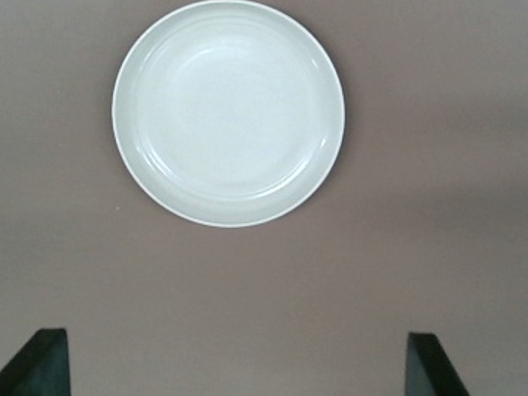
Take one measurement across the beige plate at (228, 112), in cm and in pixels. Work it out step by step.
True size ≈ 20.0 cm
Opposite edges: (112, 113), (345, 113)
Size in pixels = 345 - 112 = 233 px
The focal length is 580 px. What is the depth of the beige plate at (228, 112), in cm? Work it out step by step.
Distance from the camera = focal length * true size / size in pixels = 580 * 20.0 / 233 = 49.8 cm
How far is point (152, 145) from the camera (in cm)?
51.5
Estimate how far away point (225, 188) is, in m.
0.53
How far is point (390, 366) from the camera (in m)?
0.57
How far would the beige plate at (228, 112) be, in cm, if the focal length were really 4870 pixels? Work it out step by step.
Distance from the camera = focal length * true size / size in pixels = 4870 * 20.0 / 233 = 418.0 cm
